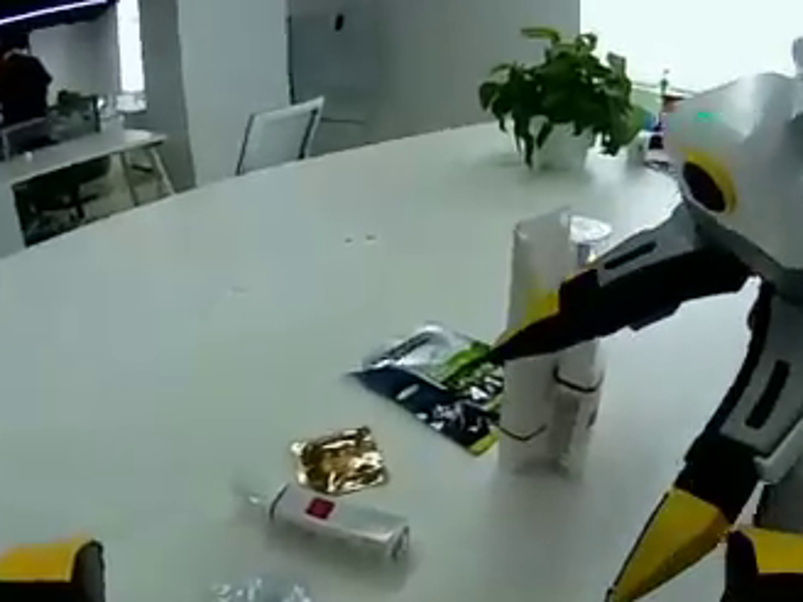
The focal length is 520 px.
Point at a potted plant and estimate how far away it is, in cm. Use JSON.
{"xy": [566, 89], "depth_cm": 100.2}
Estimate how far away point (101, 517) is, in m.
0.307
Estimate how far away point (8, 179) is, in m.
1.677
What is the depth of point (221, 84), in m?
2.611
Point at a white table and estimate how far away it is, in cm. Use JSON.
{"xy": [160, 334], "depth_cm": 53.7}
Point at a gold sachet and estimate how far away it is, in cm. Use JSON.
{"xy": [334, 458], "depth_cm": 37.3}
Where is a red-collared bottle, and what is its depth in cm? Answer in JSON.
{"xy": [578, 378], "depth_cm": 30.7}
